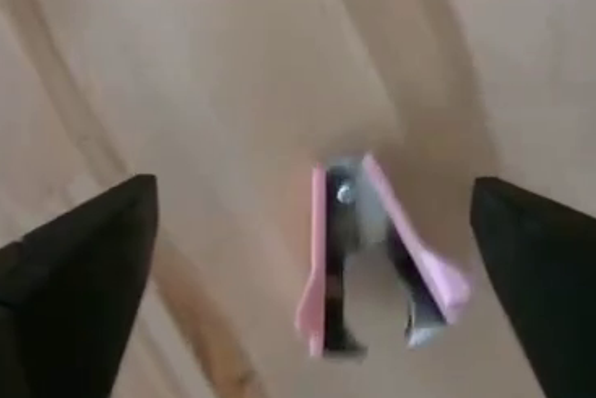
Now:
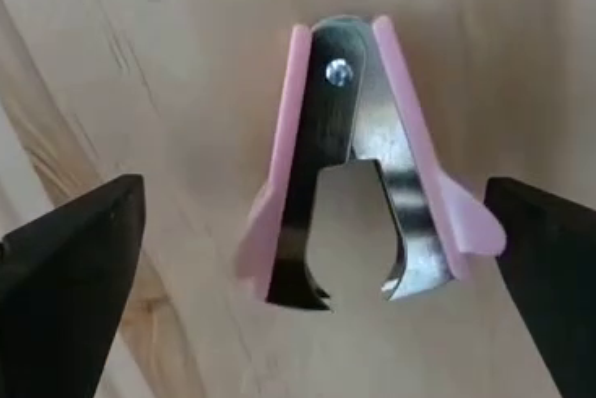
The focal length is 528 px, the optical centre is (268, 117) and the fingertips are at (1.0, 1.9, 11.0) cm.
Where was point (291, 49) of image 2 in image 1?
[312, 184]
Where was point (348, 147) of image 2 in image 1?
[361, 242]
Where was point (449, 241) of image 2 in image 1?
[439, 299]
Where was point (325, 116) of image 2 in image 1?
[342, 222]
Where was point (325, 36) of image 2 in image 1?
[333, 173]
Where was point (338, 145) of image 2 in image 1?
[354, 241]
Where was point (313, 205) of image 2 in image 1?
[344, 279]
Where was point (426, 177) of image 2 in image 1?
[415, 256]
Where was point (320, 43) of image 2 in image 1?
[331, 177]
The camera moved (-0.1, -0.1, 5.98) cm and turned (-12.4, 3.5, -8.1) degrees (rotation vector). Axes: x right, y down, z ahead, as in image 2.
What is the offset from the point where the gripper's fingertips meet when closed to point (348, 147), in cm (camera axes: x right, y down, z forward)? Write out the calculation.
Match in image 1: (361, 242)
Lens distortion: small
Corrected for the turn = (361, 242) rotated by (12.4, -3.5, 8.1) degrees = (316, 134)
Parallax in x = 316 - 348 = -32 px
Pixels from centre = 316 - 268 = 48 px
Depth = (focal length * move right - pixels from centre * move ahead) / parallax = (528 * (-0.1) - 48 * 5.98) / (-32) = (-52.8 - 287.04) / (-32) = -339.84 / (-32) = 10.6 cm
Right of the camera = (x - centre x) * depth / focal length = (348 - 268) * 10.6 / 528 = 1.6 cm
Down from the camera = (y - centre y) * depth / focal length = (147 - 117) * 10.6 / 528 = 0.6 cm
From the fingertips = (right, down, depth) - fingertips = (1.6, 0.6, 10.6) - (1.0, 1.9, 11.0) = (0.6, -1.3, -0.4) cm
Between the fingers? maybe
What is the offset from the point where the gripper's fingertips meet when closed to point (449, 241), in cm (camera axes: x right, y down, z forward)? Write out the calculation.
Match in image 1: (439, 299)
Lens distortion: small
Corrected for the turn = (439, 299) rotated by (12.4, -3.5, 8.1) degrees = (379, 195)
Parallax in x = 379 - 449 = -70 px
Pixels from centre = 379 - 268 = 111 px
Depth = (focal length * move right - pixels from centre * move ahead) / parallax = (528 * (-0.1) - 111 * 5.98) / (-70) = (-52.8 - 663.78) / (-70) = -716.58 / (-70) = 10.2 cm
Right of the camera = (x - centre x) * depth / focal length = (449 - 268) * 10.2 / 528 = 3.5 cm
Down from the camera = (y - centre y) * depth / focal length = (241 - 117) * 10.2 / 528 = 2.4 cm
From the fingertips = (right, down, depth) - fingertips = (3.5, 2.4, 10.2) - (1.0, 1.9, 11.0) = (2.5, 0.5, -0.8) cm
Between the fingers? maybe
